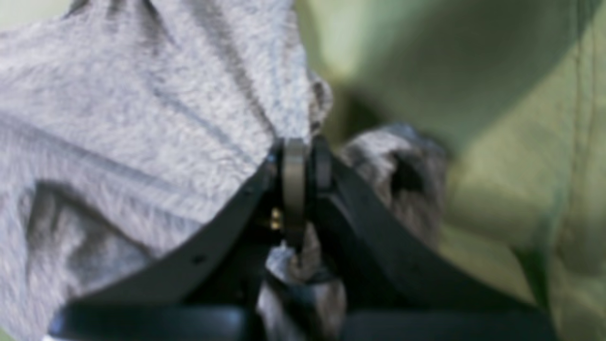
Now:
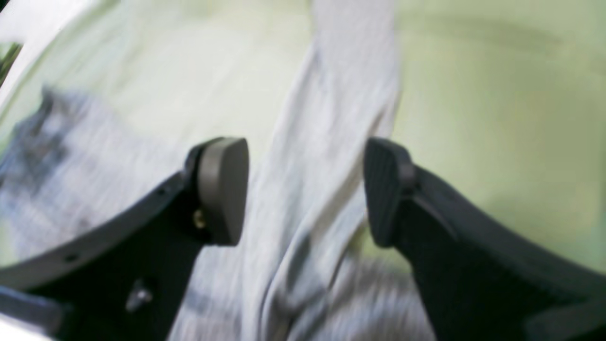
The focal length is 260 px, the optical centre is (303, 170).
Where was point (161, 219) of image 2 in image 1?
on the gripper
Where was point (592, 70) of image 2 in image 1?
out of view
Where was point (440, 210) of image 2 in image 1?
on the gripper
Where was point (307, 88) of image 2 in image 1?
out of view
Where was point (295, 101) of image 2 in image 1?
out of view
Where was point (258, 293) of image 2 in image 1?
[18, 185]
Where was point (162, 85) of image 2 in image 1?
out of view
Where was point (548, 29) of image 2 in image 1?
out of view
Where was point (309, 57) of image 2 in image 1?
out of view
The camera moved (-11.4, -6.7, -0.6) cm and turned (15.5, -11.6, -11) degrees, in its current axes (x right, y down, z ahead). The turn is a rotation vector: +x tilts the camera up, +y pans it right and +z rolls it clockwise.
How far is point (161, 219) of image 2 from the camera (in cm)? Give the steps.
In image 1: it moves with the camera, so can't triangulate
Depth ≈ 6.9 cm
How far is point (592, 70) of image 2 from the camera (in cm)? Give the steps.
In image 1: out of view, so can't triangulate
Depth ≈ 20.8 cm
